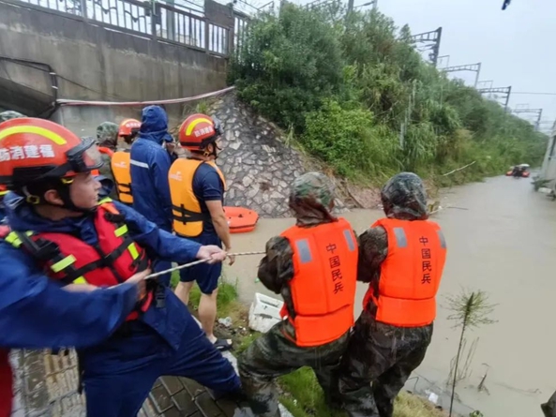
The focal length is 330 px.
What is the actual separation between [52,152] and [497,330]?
16.2ft

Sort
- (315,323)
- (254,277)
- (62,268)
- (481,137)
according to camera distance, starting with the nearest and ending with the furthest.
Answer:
(62,268) → (315,323) → (254,277) → (481,137)

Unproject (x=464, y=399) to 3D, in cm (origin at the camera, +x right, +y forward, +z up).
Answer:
(177, 320, -182)

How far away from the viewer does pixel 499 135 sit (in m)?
23.5

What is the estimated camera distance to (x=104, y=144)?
3837mm

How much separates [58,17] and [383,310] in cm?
813

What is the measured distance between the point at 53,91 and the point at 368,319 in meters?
7.49

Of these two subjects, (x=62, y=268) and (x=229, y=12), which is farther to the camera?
(x=229, y=12)

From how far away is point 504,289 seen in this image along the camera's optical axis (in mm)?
5262

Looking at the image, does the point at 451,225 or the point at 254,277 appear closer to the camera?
the point at 254,277

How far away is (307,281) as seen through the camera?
1.74 m

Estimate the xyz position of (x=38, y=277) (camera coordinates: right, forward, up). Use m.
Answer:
(-0.74, 0.99, -0.21)

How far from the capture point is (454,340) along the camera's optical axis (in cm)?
390

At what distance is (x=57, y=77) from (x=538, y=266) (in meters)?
10.1

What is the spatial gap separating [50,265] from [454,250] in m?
7.07

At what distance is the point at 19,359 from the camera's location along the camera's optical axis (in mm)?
2418

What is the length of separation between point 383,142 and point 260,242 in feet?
17.9

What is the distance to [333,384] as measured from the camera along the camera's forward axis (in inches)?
86.8

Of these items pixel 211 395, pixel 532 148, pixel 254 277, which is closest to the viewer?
pixel 211 395

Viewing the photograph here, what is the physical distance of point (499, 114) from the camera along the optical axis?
26.3m

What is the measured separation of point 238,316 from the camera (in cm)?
350

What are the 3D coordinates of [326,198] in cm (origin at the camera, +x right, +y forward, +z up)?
(26, 178, 6)

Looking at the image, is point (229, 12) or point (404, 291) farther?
point (229, 12)
